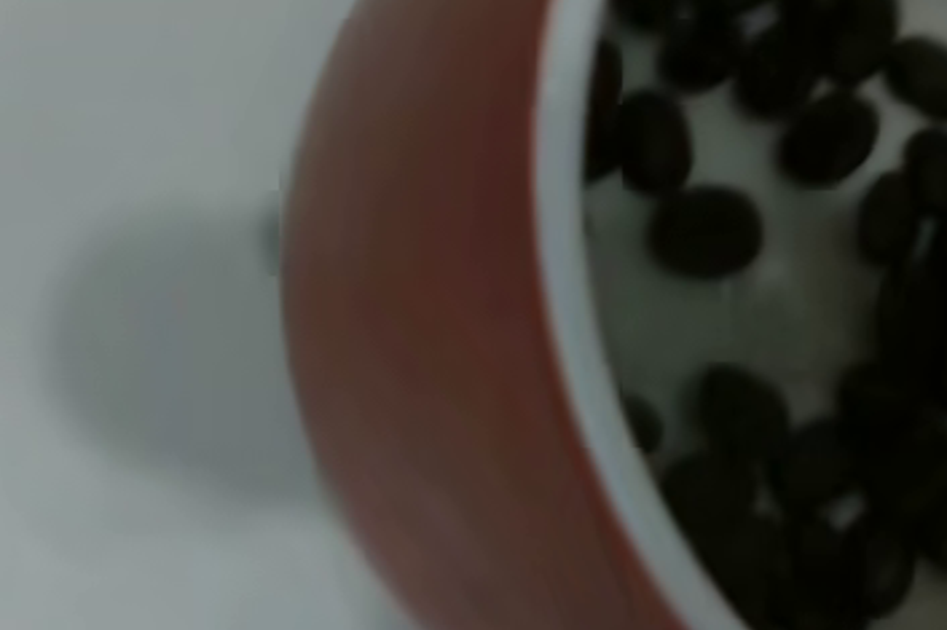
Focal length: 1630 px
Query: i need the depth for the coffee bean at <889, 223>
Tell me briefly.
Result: Measured from the camera, the coffee bean at <889, 223> is 17.7 centimeters away.
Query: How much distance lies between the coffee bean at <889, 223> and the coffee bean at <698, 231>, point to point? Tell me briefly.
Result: The distance from the coffee bean at <889, 223> to the coffee bean at <698, 231> is 2.1 centimeters.
